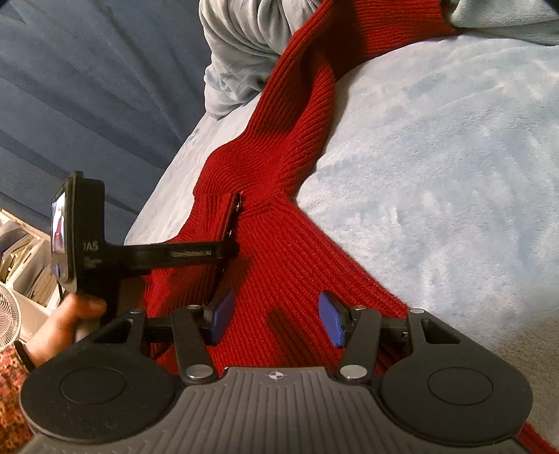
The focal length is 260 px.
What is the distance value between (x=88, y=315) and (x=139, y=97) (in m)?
1.109

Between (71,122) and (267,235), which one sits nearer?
(267,235)

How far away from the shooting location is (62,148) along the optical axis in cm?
85.7

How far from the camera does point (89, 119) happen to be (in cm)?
86.8

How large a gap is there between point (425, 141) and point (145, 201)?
49.83 inches

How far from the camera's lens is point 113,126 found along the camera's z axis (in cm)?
94.0

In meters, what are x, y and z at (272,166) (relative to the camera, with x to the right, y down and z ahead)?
(-0.006, -0.071, 0.264)

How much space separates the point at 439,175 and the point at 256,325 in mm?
159

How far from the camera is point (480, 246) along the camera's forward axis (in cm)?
9.9

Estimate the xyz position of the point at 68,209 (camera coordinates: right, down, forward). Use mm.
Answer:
(-152, -19, 146)

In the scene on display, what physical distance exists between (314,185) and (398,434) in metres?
0.199

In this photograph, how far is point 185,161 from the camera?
852mm

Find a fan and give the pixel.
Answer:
(7, 318)

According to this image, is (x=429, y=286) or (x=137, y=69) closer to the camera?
(x=429, y=286)

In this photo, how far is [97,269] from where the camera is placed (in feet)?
0.535

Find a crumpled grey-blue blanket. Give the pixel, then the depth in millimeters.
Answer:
(245, 52), 445 millimeters

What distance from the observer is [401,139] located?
166 mm

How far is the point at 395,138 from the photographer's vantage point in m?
0.171

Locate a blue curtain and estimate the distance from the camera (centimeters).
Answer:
[87,87], 79.5 centimeters
